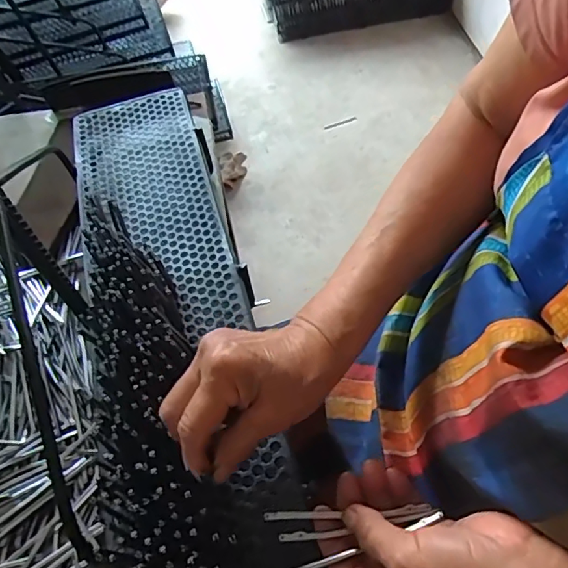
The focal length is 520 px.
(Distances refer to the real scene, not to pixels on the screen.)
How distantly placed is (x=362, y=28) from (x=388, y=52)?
0.530 feet

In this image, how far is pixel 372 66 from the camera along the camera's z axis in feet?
5.382

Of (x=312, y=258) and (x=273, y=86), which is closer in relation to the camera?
(x=312, y=258)

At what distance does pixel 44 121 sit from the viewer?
778 mm

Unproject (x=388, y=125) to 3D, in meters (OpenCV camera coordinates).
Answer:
(0.304, -0.459, 1.490)

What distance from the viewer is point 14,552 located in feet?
1.439

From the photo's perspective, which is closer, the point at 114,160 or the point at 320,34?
the point at 114,160

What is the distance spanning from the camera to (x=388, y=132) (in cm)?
148.2

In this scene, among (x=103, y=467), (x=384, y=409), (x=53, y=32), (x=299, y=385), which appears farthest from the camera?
(x=53, y=32)

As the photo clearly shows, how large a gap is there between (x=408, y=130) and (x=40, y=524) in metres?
1.354

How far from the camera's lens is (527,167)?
0.254 m

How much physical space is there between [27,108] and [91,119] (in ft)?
0.748

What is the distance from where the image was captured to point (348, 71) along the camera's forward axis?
1646 mm

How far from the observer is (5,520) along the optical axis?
17.70 inches

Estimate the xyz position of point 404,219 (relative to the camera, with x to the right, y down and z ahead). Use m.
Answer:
(0.083, -0.045, 0.357)

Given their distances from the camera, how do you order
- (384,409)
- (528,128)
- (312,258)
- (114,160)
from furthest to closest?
(312,258), (114,160), (384,409), (528,128)

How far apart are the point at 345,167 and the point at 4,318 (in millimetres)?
1056

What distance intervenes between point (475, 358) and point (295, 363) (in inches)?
4.26

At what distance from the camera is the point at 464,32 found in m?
1.663

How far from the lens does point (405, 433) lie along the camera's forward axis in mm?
425

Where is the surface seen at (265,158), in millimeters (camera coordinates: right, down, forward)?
(-53, -356, 1471)

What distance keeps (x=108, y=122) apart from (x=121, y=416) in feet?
1.366

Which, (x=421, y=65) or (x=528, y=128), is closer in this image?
(x=528, y=128)
